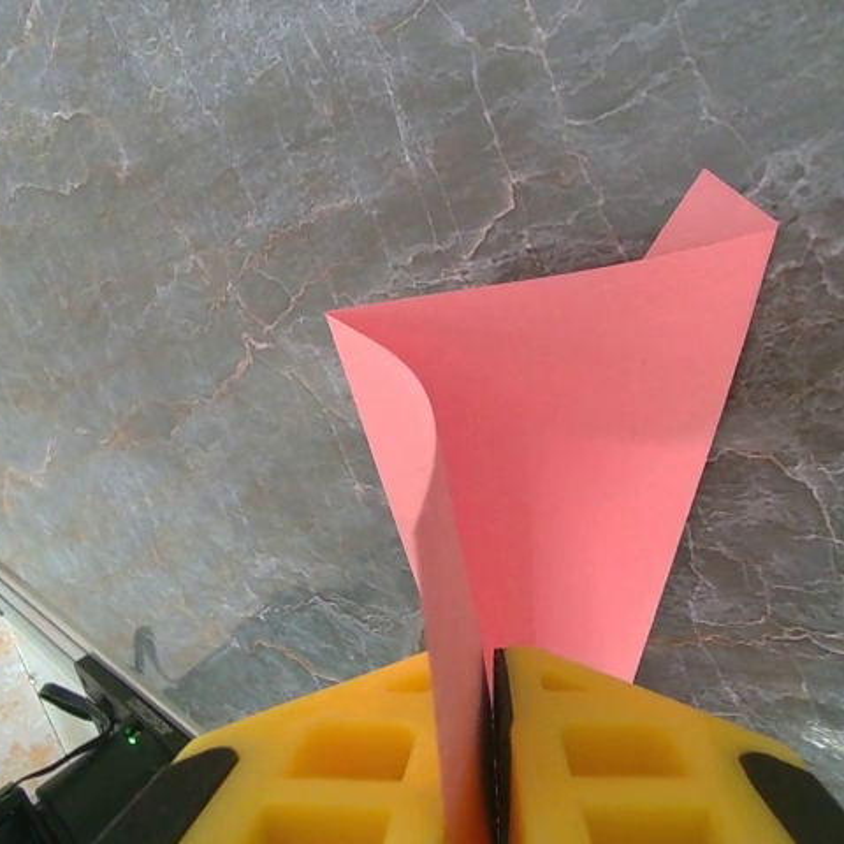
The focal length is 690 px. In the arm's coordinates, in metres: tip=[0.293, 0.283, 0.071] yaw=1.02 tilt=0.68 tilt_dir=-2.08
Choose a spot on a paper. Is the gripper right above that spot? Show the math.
Paper: pixel (540, 414)
Going straight down, the gripper lands at: (659, 507)
Gap right in the picture ≈ -0.024 m
Gap up in the picture ≈ 0.013 m
Picture right, in the arm's axes = (cos(yaw), sin(yaw)) = (cos(1.02), sin(1.02)) = (0.523, 0.852)
Picture up, in the arm's axes = (-sin(yaw), cos(yaw)) = (-0.852, 0.523)
Move = gap right · picture right + gap up · picture up = -0.024 · (0.523, 0.852) + 0.013 · (-0.852, 0.523) = (-0.024, -0.014) m
Target = tip + move = (0.293, 0.283) + (-0.024, -0.014) = (0.269, 0.269) m
Length of the move = √((-0.024)² + (-0.014)²) = 0.028 m
Lined up (within 0.02 m)? 0.028 ≥ 0.02, so no
